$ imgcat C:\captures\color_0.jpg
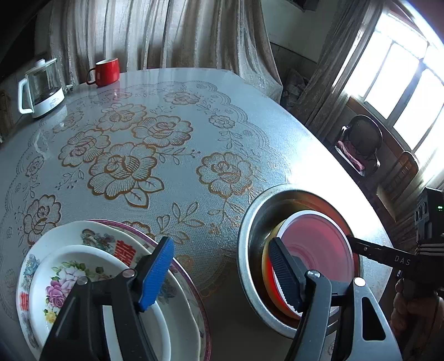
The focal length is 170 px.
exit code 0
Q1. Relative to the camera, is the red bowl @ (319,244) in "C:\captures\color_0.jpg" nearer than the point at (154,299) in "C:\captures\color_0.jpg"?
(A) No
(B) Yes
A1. A

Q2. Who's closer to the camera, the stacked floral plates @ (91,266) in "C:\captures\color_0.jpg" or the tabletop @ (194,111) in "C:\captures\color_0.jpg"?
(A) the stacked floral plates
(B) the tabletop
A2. A

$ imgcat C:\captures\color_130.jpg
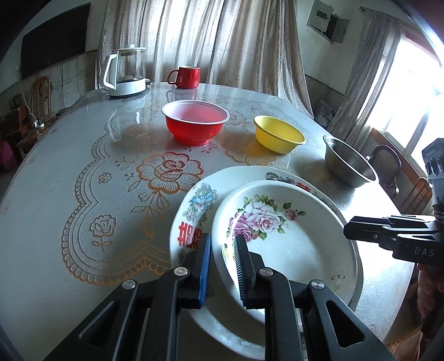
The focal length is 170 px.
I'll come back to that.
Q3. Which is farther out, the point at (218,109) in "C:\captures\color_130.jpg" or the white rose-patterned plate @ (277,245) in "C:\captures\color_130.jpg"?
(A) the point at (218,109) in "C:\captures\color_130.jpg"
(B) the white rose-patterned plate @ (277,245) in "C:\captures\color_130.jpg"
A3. A

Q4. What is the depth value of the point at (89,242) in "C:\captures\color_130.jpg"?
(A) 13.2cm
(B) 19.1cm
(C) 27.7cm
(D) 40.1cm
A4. A

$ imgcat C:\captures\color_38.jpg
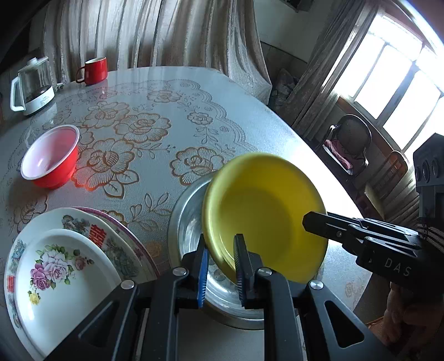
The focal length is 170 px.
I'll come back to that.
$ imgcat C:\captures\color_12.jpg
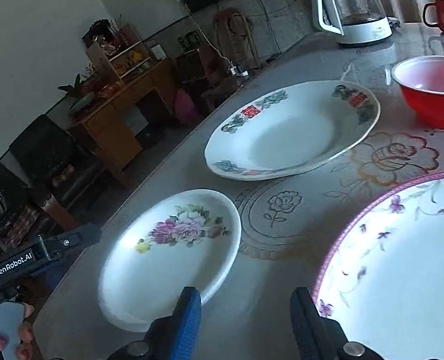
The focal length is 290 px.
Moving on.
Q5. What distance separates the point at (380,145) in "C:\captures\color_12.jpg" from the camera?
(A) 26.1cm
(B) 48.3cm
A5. A

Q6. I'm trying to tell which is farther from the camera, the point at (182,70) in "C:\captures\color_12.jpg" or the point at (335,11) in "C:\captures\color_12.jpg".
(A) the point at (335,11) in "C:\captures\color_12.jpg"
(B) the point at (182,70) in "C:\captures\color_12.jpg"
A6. B

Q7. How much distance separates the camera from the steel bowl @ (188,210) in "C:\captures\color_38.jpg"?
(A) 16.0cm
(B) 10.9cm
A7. A

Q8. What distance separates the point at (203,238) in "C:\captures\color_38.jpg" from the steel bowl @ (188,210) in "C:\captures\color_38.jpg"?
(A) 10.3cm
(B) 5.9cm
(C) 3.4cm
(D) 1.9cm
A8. B

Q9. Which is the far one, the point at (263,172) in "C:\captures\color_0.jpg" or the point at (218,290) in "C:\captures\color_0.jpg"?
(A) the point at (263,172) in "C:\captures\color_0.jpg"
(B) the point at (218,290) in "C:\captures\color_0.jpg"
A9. A

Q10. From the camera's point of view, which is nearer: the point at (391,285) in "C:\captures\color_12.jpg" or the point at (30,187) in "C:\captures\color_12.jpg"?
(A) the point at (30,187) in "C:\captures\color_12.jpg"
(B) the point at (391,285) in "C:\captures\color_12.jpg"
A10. B

